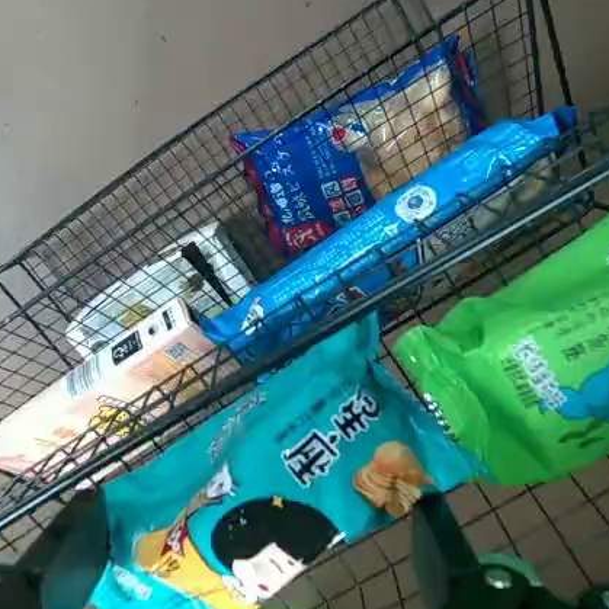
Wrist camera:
<question>Along the viewing direction, how far away is the chips @ (262,480)?</question>
<answer>13.4 centimeters</answer>
<question>What's the image-vertical offset of the chips @ (262,480) from the gripper's line in the wrist camera?</question>
<answer>up: 1.4 centimeters</answer>
